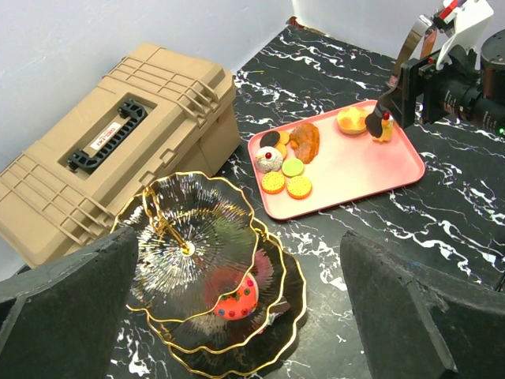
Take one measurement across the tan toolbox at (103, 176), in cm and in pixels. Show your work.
Physical span ~ 42.2 cm
Opposite edges: (21, 254), (221, 67)
Span in the image = sqrt((221 - 21)**2 + (254 - 67)**2) = 274 px
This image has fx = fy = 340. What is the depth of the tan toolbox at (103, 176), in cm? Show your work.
Depth = focal length * physical span / span in the image = 340 * 42.2 / 274 = 52.4 cm
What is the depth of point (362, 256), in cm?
12.2
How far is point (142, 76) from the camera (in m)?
0.610
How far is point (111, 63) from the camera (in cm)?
68.1
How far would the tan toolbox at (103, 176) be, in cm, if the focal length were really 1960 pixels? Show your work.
Depth = focal length * physical span / span in the image = 1960 * 42.2 / 274 = 301.9 cm
